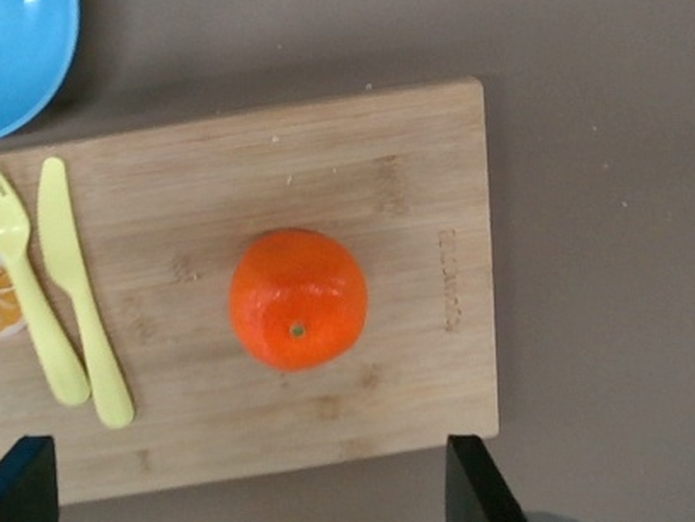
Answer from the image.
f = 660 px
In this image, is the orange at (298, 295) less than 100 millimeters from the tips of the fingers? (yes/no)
No

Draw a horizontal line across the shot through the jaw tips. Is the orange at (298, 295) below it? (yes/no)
No

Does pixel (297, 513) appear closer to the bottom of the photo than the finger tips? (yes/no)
Yes

